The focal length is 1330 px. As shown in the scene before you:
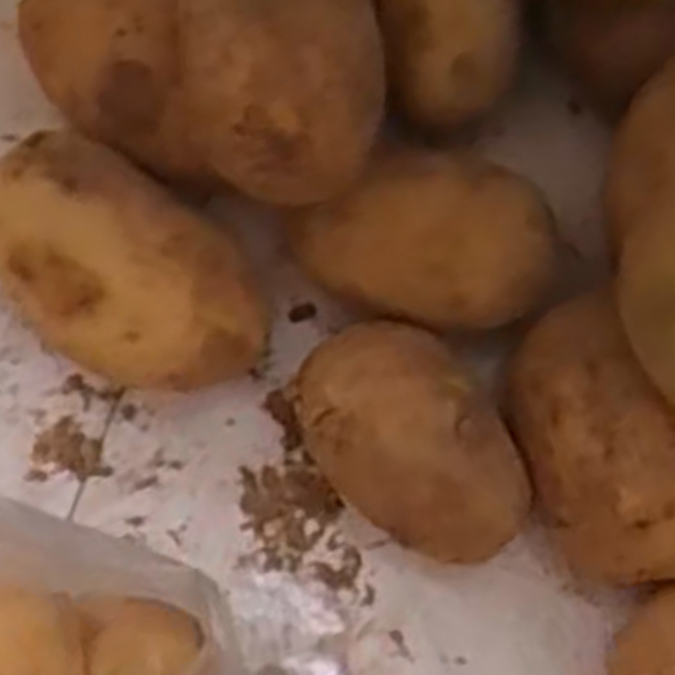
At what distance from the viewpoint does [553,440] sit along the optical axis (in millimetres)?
526

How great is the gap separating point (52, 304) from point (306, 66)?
14.1 centimetres

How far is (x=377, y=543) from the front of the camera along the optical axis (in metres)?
0.564

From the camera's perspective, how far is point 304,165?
0.498 m

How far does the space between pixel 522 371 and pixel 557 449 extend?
0.034 metres

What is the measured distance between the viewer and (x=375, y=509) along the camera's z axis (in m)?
0.527

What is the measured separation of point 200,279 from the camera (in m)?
0.522

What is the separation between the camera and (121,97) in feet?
1.791

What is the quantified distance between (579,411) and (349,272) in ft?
0.345

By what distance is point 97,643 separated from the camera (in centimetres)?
46.9

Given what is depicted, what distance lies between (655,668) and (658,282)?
15.2 cm

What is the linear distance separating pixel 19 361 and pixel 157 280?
9.3 cm

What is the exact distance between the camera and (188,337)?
0.522 metres

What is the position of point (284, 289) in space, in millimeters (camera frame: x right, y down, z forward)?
(-24, -21, 590)

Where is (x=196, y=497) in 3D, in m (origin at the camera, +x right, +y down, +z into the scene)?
(-0.060, 0.068, 0.563)

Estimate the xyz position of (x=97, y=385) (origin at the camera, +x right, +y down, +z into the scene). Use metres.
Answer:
(-0.104, 0.021, 0.566)

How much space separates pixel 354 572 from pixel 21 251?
192 millimetres

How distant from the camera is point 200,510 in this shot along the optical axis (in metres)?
0.561
